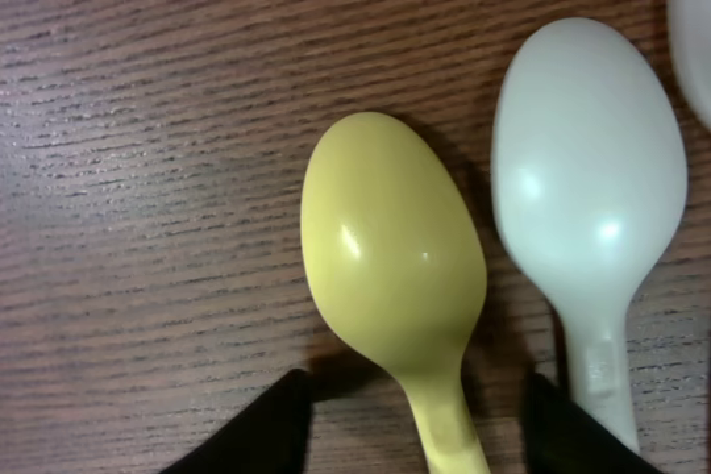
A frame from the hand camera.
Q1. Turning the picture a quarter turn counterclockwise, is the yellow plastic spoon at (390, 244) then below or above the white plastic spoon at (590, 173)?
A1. Below.

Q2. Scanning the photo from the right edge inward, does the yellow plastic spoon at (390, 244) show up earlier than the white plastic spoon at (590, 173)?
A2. No.

